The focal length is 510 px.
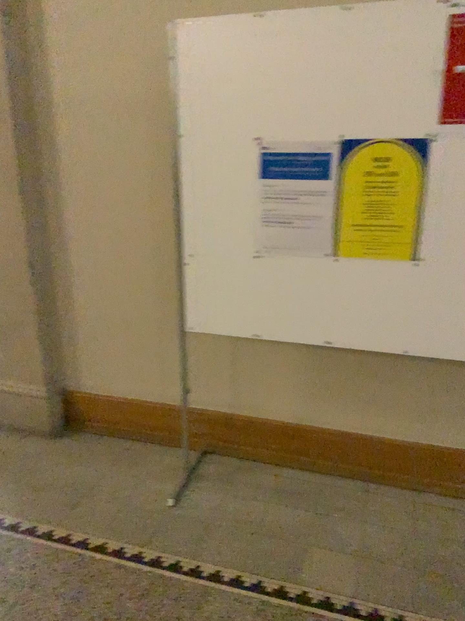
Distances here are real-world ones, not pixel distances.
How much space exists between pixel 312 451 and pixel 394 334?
0.82m

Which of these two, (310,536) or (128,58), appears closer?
(310,536)

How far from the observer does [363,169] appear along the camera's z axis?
1812 mm

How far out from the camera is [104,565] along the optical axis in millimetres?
1906

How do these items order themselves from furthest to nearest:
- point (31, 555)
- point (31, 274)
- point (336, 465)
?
point (31, 274), point (336, 465), point (31, 555)

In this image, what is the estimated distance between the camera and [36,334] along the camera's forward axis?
2.68 metres

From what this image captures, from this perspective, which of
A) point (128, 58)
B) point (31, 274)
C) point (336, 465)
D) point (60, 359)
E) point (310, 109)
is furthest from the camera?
point (60, 359)

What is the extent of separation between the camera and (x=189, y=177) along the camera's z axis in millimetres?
2018

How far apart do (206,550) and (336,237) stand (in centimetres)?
129

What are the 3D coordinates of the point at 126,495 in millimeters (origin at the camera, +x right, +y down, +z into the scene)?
(-474, 857, 2299)

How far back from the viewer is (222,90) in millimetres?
1886

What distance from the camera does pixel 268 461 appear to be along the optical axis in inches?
99.1

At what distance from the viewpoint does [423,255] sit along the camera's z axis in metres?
1.83

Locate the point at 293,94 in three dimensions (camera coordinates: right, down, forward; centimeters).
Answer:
(22, -74, 182)

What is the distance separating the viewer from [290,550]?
1.97 m

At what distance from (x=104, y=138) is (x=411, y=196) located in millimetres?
1413

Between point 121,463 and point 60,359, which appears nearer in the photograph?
point 121,463

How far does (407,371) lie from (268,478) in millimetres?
806

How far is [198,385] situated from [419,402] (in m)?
1.05

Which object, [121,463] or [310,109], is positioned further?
[121,463]

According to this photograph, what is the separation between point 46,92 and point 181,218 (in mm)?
981

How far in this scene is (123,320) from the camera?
2625 millimetres

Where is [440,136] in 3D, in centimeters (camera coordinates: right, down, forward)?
(70, -56, 171)
